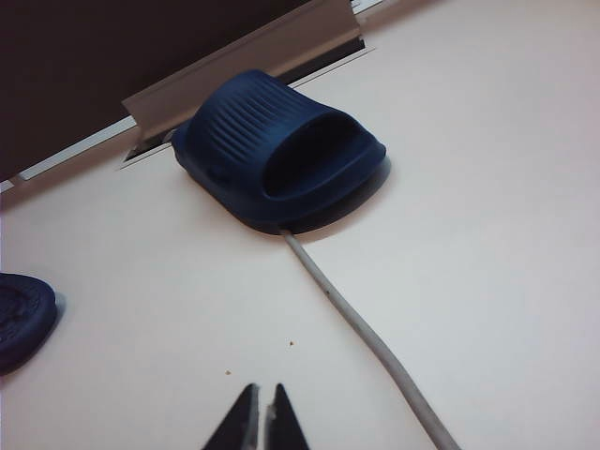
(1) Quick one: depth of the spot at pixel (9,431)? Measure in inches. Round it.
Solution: ~12in.
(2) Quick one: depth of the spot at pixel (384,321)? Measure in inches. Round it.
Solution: ~9in.
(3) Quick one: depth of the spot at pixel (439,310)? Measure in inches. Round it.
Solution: ~9in.
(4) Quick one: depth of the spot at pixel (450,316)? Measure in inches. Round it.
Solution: ~8in.
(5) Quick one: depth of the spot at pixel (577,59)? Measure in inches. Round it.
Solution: ~12in.
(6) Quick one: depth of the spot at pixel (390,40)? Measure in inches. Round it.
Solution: ~19in.
